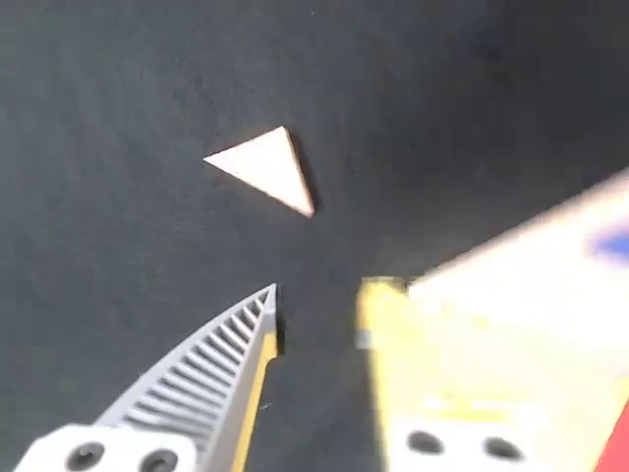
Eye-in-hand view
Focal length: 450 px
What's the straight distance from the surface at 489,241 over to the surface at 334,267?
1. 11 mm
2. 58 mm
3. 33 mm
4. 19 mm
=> 2
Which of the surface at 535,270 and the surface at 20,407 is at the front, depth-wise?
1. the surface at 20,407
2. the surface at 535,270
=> 2
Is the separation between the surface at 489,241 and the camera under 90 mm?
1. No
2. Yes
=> 1
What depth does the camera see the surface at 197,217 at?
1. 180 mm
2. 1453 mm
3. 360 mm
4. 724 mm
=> 1
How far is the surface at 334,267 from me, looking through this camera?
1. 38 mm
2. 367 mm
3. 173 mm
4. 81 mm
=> 3
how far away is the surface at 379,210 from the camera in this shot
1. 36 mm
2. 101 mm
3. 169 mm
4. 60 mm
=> 3
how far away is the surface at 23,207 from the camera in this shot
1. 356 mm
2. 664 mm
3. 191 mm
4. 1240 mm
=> 3
